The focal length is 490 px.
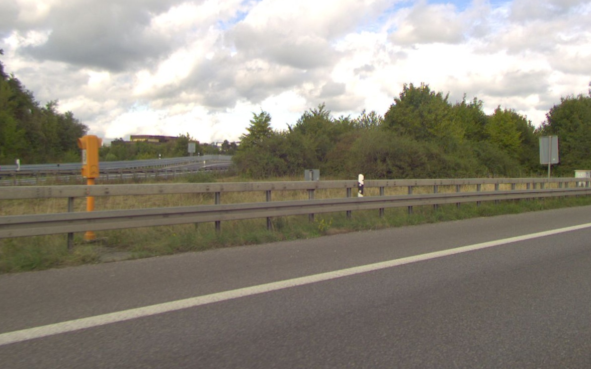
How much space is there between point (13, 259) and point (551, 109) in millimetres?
50689

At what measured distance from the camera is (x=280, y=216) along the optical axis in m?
10.9

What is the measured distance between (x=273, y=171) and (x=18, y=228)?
98.5 feet

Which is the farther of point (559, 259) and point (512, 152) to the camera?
point (512, 152)

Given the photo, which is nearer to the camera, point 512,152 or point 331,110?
point 512,152

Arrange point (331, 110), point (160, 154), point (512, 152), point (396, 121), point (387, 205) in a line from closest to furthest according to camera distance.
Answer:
point (387, 205), point (396, 121), point (512, 152), point (331, 110), point (160, 154)

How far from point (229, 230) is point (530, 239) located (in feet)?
20.7

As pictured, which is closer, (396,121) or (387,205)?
(387,205)

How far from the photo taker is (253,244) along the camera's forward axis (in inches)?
369

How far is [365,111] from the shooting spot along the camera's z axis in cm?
7888

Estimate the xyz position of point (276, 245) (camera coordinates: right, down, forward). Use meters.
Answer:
(-0.37, 1.10, 9.30)

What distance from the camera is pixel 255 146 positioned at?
1468 inches

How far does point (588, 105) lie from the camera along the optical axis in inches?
1630

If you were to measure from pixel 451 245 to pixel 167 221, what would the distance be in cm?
537

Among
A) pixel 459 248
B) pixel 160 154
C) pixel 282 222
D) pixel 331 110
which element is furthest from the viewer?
pixel 160 154

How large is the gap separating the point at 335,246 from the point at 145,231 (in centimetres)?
361

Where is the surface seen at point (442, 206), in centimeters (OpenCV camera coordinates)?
(458, 66, 1570)

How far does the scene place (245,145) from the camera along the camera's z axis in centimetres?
3936

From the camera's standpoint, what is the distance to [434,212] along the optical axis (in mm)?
14457

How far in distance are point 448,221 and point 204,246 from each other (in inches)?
294

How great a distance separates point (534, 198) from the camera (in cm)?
1884

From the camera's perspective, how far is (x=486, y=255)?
8609 millimetres

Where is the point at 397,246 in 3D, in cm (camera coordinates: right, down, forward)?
(193, 112, 949)
